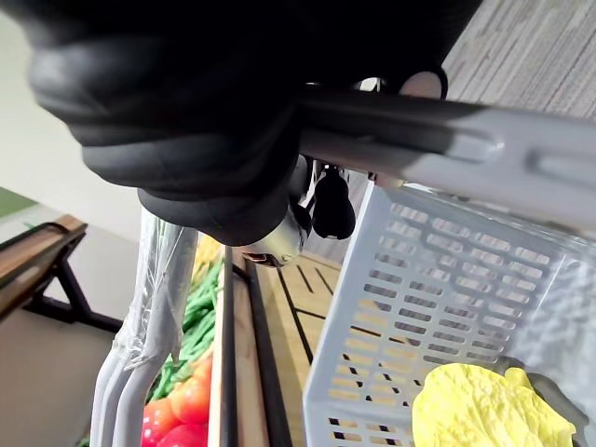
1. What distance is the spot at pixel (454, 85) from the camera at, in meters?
I'd say 1.099 m.
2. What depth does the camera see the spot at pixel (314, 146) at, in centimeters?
Roughly 6.9 cm from the viewpoint.
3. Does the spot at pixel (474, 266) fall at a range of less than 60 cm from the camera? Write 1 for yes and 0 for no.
1
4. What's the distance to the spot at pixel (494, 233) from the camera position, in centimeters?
25.1 cm.
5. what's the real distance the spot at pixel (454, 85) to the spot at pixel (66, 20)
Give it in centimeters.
Roughly 137.5 cm.
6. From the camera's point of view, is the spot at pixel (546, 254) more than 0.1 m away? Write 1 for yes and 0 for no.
1
